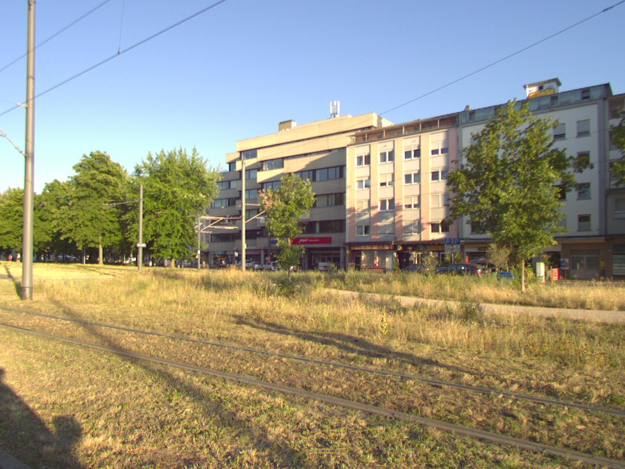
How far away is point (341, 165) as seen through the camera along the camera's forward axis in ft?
229

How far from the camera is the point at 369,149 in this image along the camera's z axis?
60.7 metres

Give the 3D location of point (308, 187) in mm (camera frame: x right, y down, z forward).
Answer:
(-171, -1646, 17010)

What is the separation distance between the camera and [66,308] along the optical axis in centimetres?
1355

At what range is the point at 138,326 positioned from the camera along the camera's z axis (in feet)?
33.3

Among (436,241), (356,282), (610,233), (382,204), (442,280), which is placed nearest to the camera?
(442,280)

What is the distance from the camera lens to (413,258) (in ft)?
187

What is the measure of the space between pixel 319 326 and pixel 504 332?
152 inches

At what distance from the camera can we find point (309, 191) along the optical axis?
17052 mm

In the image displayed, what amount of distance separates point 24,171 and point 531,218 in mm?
18442

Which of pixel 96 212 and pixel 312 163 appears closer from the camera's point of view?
pixel 96 212

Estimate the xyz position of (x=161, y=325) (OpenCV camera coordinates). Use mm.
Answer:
(-3456, 2027, 10302)

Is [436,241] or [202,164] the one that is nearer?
[436,241]

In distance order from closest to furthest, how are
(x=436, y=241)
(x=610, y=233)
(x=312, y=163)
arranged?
(x=610, y=233), (x=436, y=241), (x=312, y=163)

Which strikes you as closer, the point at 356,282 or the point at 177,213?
the point at 356,282

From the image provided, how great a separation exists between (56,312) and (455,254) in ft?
141

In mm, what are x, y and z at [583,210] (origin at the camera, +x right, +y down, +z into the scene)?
(25524, -2189, 47718)

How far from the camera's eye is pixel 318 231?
72.2 m

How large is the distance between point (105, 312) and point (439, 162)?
159 ft

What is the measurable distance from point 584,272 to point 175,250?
45412 mm

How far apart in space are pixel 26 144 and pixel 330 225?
65.3 meters

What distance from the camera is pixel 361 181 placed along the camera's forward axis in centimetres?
6146

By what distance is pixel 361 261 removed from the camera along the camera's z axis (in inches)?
2387
